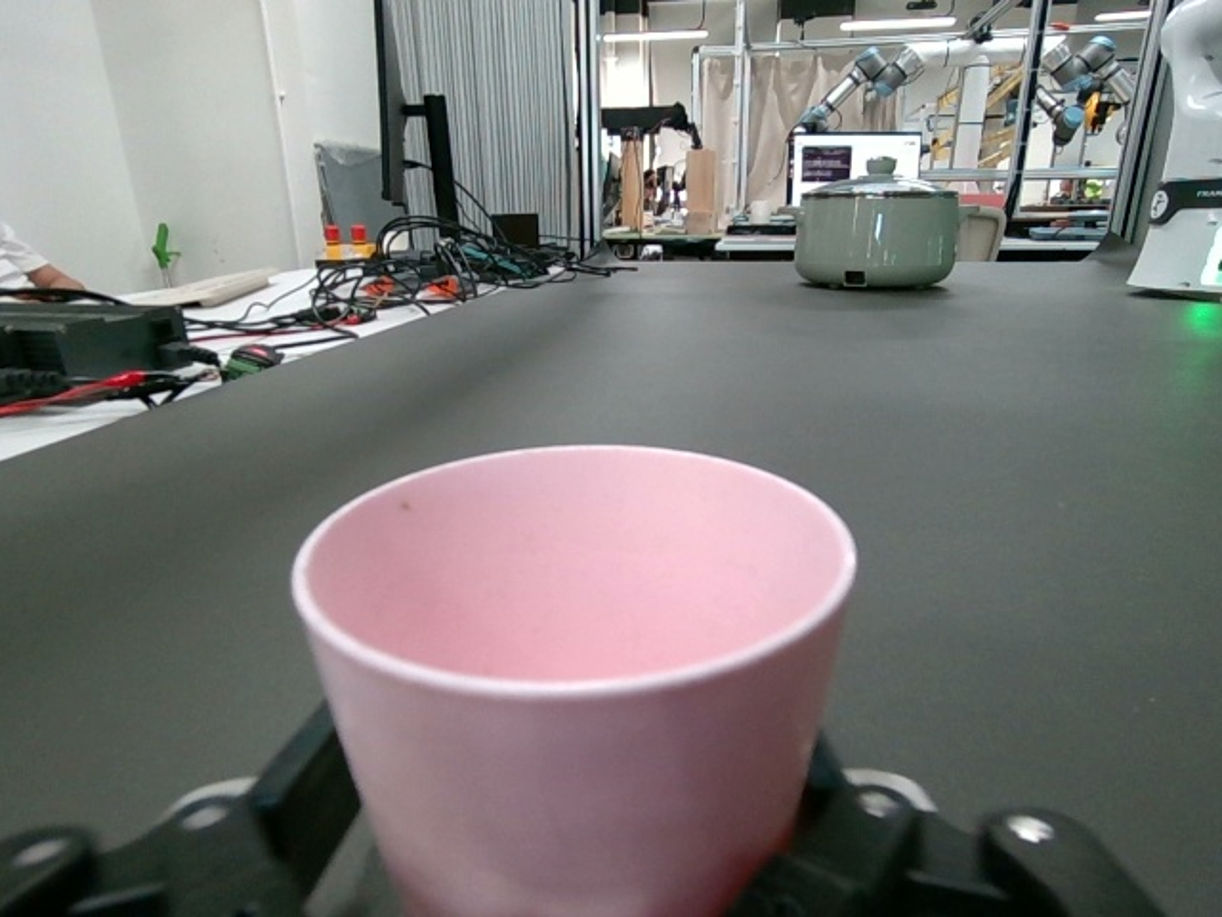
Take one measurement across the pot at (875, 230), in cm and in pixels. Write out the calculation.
Physical size ~ 23.3 cm
Edges: (798, 220), (956, 226)
Size in pixels = sqrt((956 - 798)**2 + (226 - 220)**2) = 158 px
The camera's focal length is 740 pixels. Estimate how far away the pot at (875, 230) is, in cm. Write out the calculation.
Depth = focal length * physical size / size in pixels = 740 * 23.3 / 158 = 109.1 cm
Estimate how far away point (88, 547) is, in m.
0.297
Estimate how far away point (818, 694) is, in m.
0.102
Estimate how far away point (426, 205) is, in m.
1.503
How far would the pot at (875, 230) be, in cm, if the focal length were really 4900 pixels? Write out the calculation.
Depth = focal length * physical size / size in pixels = 4900 * 23.3 / 158 = 722.6 cm
